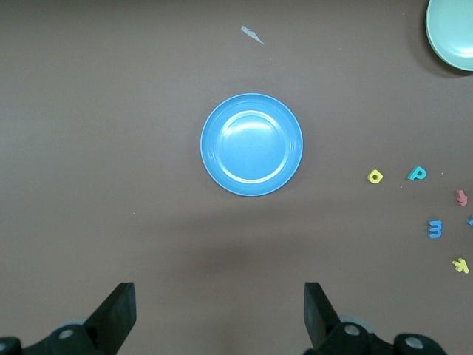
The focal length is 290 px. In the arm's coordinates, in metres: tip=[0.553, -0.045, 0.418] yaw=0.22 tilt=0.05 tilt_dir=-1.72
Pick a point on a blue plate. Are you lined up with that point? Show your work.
Blue plate: at (252, 134)
Going straight down, the gripper lands at: (237, 184)
Offset right in the picture ≈ 0.031 m
Offset up in the picture ≈ 0.097 m
Picture right, in the arm's axes = (cos(yaw), sin(yaw)) = (cos(0.22), sin(0.22)) = (0.976, 0.218)
Picture up, in the arm's axes = (-sin(yaw), cos(yaw)) = (-0.218, 0.976)
Move = offset right × picture right + offset up × picture up = 0.031 × (0.976, 0.218) + 0.097 × (-0.218, 0.976) = (0.009, 0.101) m
Target = tip + move = (0.553, -0.045) + (0.009, 0.101) = (0.562, 0.056) m
Distance to move = √(0.009² + 0.101²) = 0.101 m
Lined up (within 0.02 m)? 0.101 ≥ 0.02, so no
